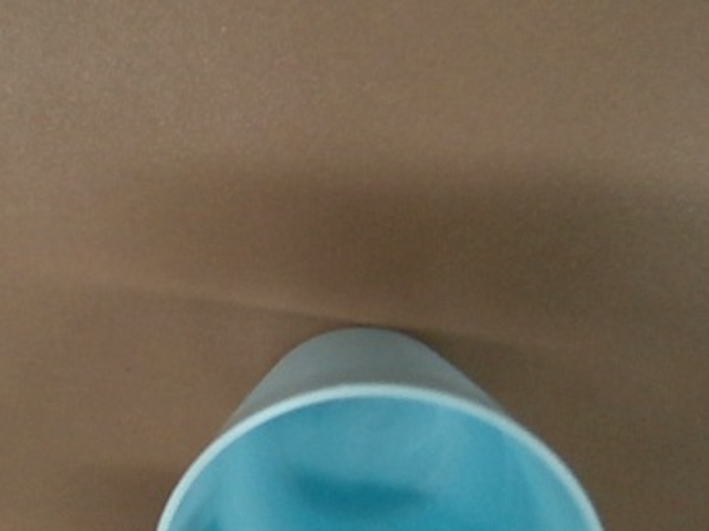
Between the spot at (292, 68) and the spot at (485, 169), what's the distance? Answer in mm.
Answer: approx. 54 mm
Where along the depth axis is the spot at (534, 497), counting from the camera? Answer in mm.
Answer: approx. 163 mm
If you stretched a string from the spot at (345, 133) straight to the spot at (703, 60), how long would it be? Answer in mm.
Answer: approx. 86 mm
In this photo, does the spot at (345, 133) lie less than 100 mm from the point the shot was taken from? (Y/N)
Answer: N
